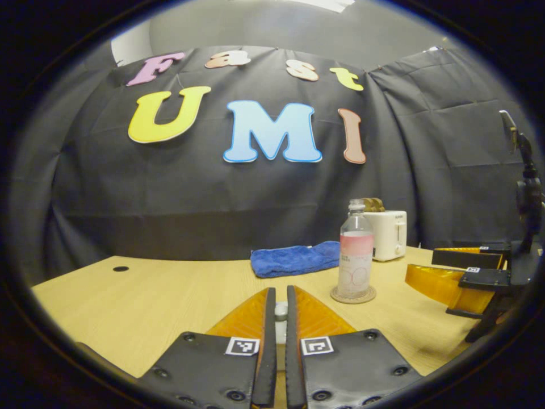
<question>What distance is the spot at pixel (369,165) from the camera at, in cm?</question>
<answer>The camera sees the spot at pixel (369,165) at a depth of 75.0 cm.</answer>
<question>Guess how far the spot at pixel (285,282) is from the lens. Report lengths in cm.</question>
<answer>In camera coordinates, the spot at pixel (285,282) has a depth of 38.3 cm.</answer>
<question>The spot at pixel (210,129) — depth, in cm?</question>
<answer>Along the camera's viewing axis, the spot at pixel (210,129) is 61.6 cm out.</answer>
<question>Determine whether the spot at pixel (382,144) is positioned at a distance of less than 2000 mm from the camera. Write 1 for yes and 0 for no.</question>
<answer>1</answer>
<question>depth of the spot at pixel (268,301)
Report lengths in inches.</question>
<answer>The spot at pixel (268,301) is at a depth of 4.3 in.</answer>
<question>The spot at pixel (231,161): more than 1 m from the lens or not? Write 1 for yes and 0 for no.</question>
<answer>0</answer>
